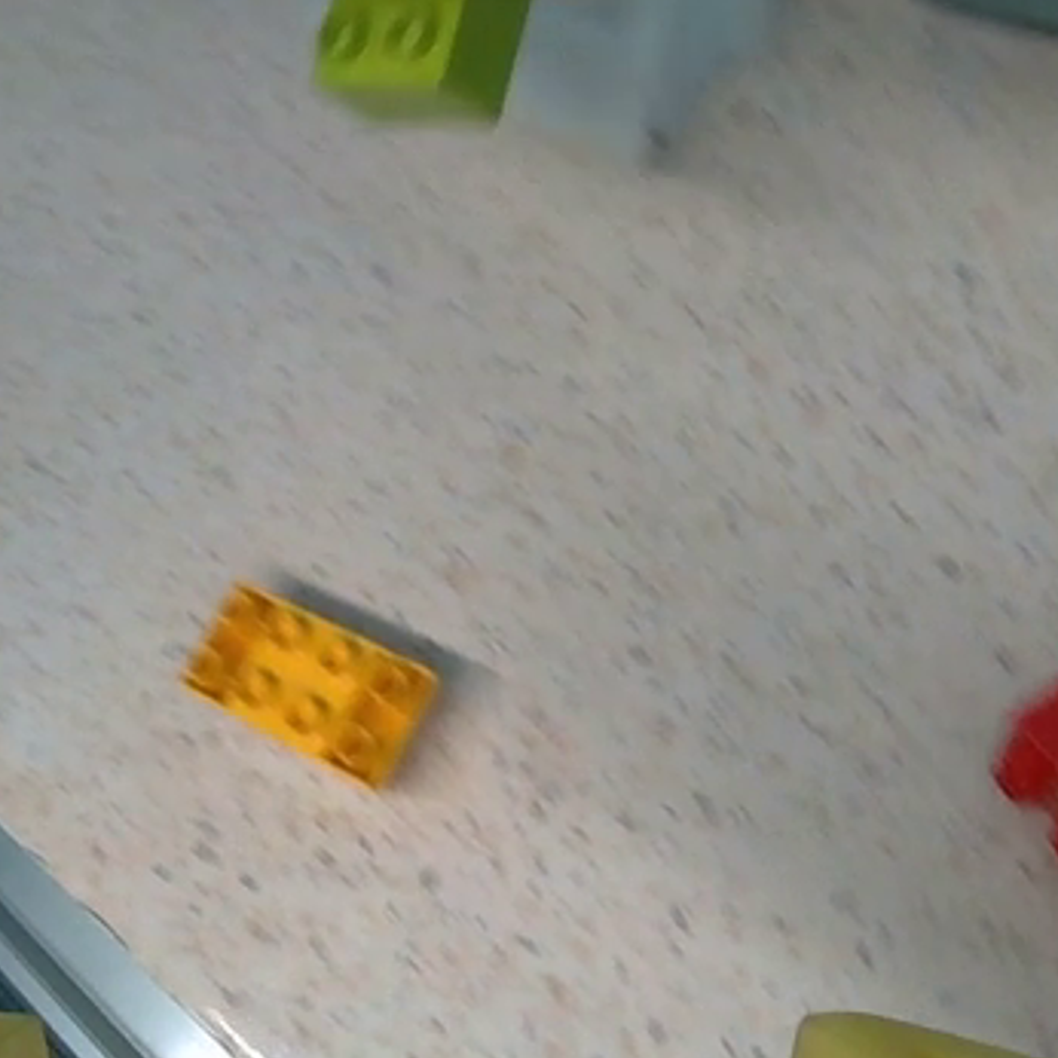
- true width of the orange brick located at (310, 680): 3 centimetres
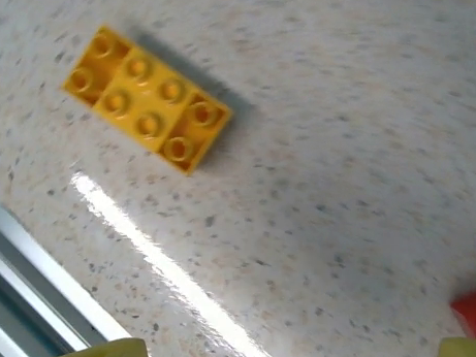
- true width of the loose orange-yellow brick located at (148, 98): 3 centimetres
